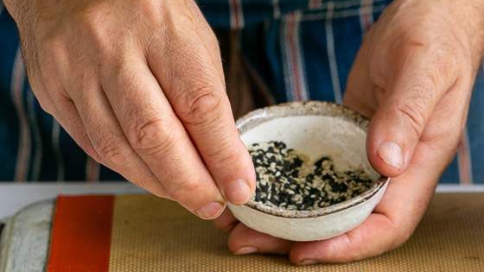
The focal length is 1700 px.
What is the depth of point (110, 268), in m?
0.847
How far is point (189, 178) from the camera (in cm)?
79.2
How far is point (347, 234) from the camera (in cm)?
84.7
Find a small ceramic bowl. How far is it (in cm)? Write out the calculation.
Pixel: (315, 143)
Opposite edges: (309, 102), (313, 238)
Size in the image = sqrt((313 - 309)^2 + (238 - 102)^2) = 136 px
Physical size: about 7.2 cm
Distance = focal length * physical size / size in the image = 1700 * 7.2 / 136 = 90.0 cm
